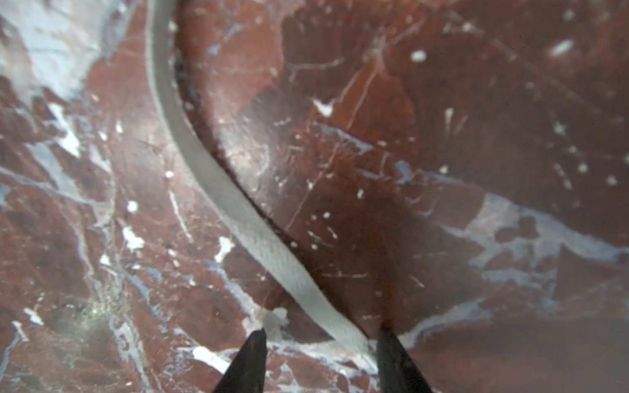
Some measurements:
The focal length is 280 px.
Prompt: Say which is nearer to the lens: the spot at pixel x=23, y=284 or the spot at pixel x=243, y=183.
Response: spot at pixel x=243, y=183

Prompt: depth of the spot at pixel x=316, y=156
[centimetres]
Response: 6.6

Prompt: Looking at this photo, what's the depth of the spot at pixel x=427, y=371? [centimetres]
Response: 10.3

Prompt: Would you say the spot at pixel x=5, y=143 sits under 20 cm away from the camera? (Y/N)
Response: Y

Prompt: Am I right that the spot at pixel x=366, y=241 is closer to the camera than the spot at pixel x=61, y=336, or not? (Y/N)
Response: Y

